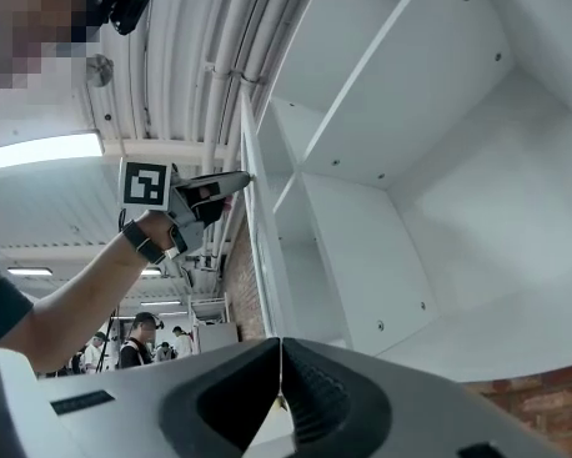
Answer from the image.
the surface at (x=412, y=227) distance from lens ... 14.1 in
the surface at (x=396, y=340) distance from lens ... 8.7 in
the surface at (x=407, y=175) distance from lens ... 14.5 in
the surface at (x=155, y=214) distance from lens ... 10.0 in
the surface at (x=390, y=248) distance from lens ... 12.4 in
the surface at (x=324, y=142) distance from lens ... 11.0 in
